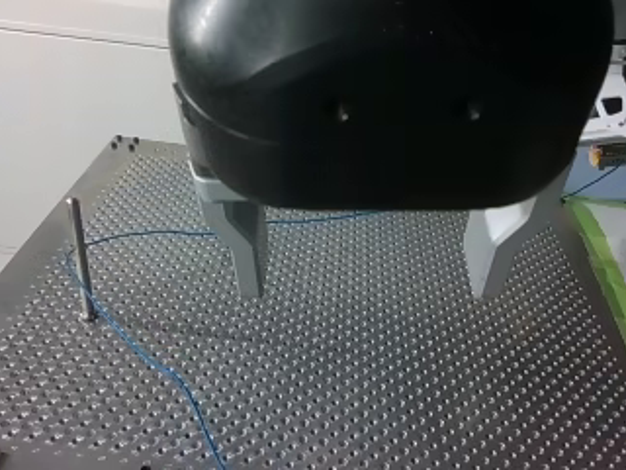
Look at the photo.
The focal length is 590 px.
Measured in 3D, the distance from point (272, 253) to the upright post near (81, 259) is 26.9 centimeters.
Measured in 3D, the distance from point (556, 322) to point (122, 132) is 122.1 centimeters.
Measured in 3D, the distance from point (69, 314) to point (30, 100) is 106.8 centimeters.
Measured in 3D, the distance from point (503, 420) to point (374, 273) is 26.9 centimeters.
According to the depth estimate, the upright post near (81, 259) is 64.6 centimeters from the camera.
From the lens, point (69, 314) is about 69.3 centimeters away.
